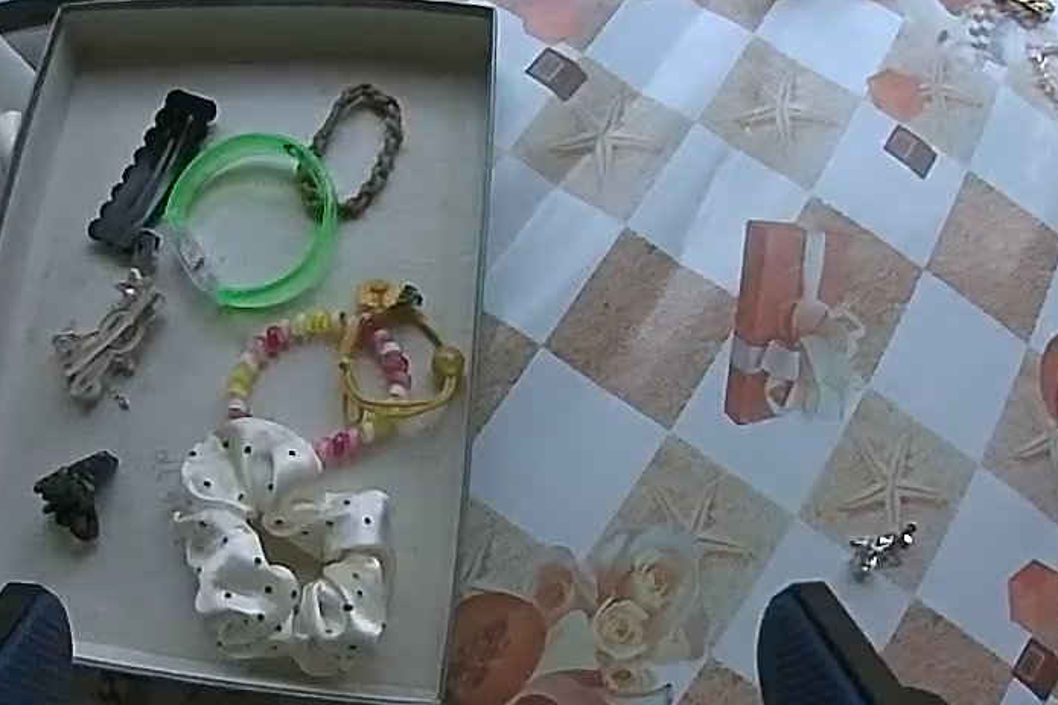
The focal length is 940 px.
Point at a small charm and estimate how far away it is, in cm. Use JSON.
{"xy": [93, 352], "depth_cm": 37.9}
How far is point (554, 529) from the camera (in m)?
0.363
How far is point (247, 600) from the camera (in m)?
0.323
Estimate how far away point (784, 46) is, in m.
0.427
